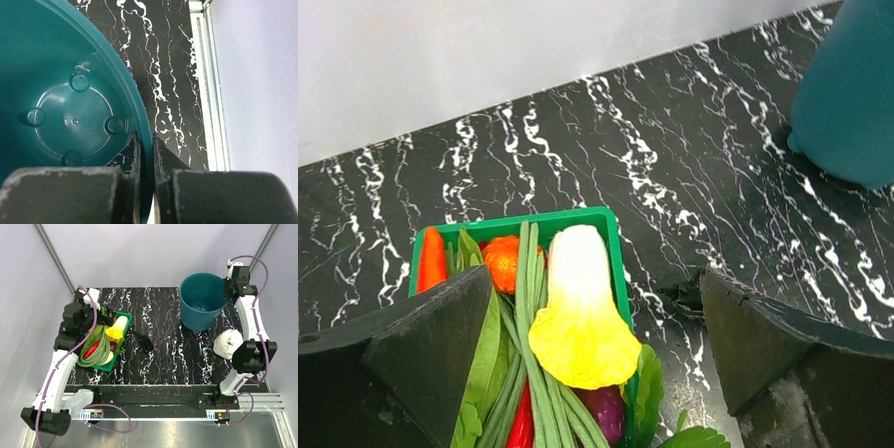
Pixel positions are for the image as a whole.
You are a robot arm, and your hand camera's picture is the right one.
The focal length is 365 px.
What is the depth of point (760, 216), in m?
0.510
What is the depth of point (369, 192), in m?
0.550
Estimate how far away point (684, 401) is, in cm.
40.9
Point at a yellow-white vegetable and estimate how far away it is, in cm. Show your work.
Location: (577, 317)
Edges: (530, 329), (613, 299)
Size in pixels = √((613 - 530)² + (329 - 299)²) = 88 px
Physical size ≈ 9.3 cm
Depth = focal length · physical size / size in pixels = 365 · 9.3 / 88 = 38.6 cm
